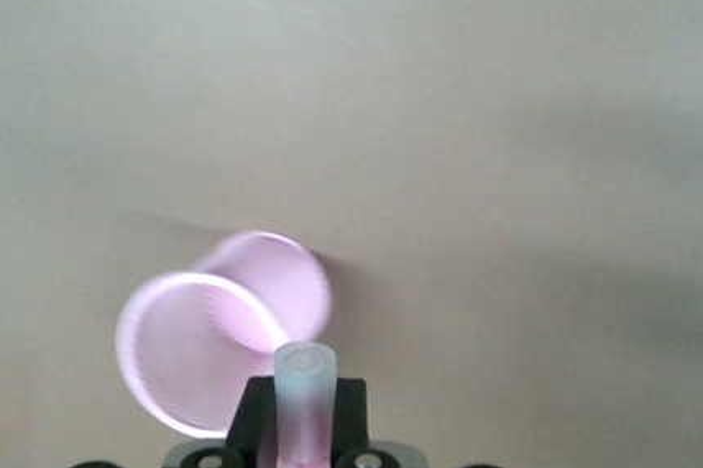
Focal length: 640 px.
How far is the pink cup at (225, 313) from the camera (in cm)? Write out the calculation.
Physical size ≈ 12.8 cm
Endpoints: (141, 404), (294, 241)
Apparent size = √((294 - 141)² + (404 - 241)²) = 224 px
Distance = focal length × physical size / apparent size = 640 × 12.8 / 224 = 36.6 cm
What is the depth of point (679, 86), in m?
0.341
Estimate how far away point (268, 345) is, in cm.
40.9
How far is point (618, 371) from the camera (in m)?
0.379
